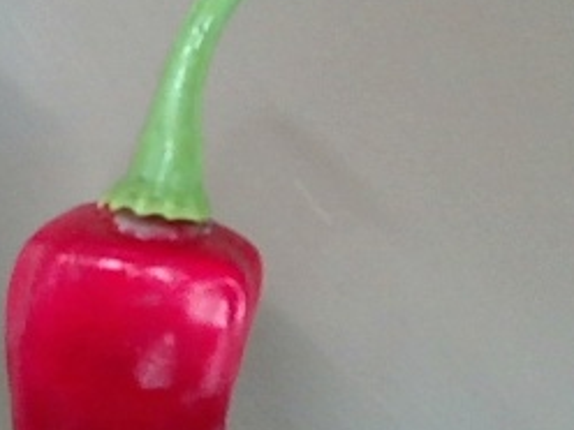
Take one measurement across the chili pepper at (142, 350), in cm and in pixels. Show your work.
True size ~ 3.6 cm
Edge pixels: (6, 326), (239, 367)
Apparent size = sqrt((239 - 6)**2 + (367 - 326)**2) = 237 px
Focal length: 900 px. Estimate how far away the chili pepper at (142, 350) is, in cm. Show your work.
Distance from the camera = focal length * true size / apparent size = 900 * 3.6 / 237 = 13.7 cm
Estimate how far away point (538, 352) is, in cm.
24.6
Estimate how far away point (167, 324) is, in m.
0.130
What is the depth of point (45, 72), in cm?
23.0
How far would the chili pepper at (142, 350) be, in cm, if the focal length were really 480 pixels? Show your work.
Distance from the camera = focal length * true size / apparent size = 480 * 3.6 / 237 = 7.3 cm
